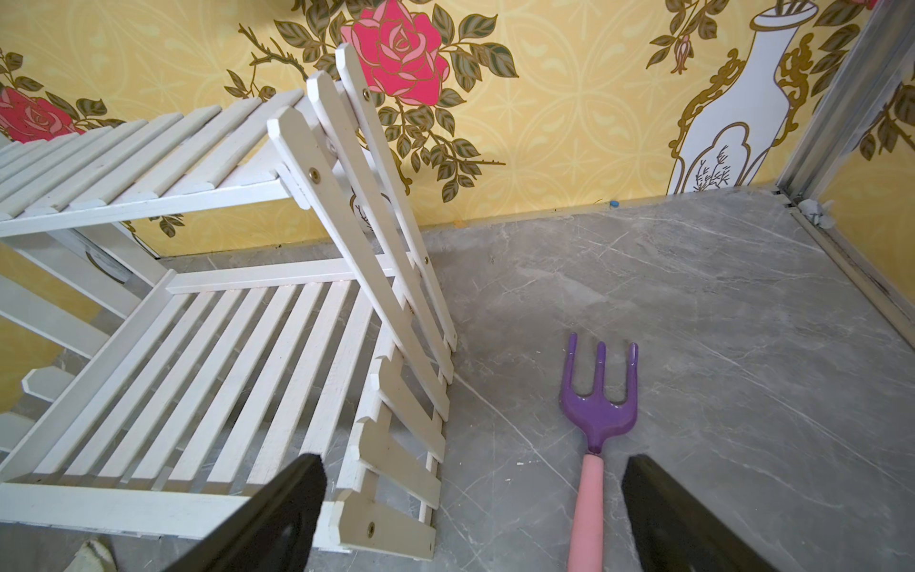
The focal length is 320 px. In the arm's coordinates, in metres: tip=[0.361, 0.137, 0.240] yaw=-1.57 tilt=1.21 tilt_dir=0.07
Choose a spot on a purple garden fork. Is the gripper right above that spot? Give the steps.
Purple garden fork: at (599, 417)
Where the gripper would land: (518, 555)
Gap right in the image ≈ 0.087 m
Gap up in the image ≈ 0.097 m
Image right, in the arm's axes = (cos(yaw), sin(yaw)) = (cos(-1.57), sin(-1.57)) = (0.001, -1.000)
Image up, in the arm's axes = (-sin(yaw), cos(yaw)) = (1.000, 0.001)
Move = gap right · image right + gap up · image up = 0.087 · (0.001, -1.000) + 0.097 · (1.000, 0.001) = (0.097, -0.087) m
Target = tip + move = (0.361, 0.137) + (0.097, -0.087) = (0.458, 0.050) m
Length of the move = √(0.097² + (-0.087)²) = 0.130 m
Lined up (within 0.02 m)? 0.130 ≥ 0.02, so no
